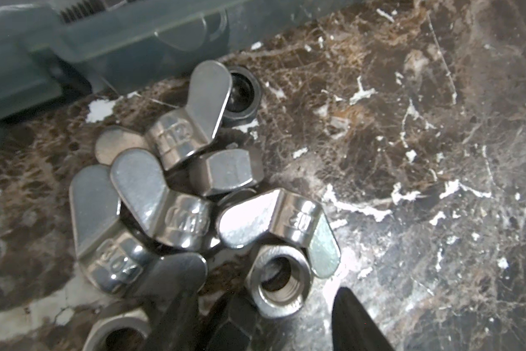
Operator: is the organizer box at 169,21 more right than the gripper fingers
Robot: No.
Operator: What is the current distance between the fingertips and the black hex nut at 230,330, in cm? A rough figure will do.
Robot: 1 cm.
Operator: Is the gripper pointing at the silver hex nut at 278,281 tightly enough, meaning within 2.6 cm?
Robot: Yes.
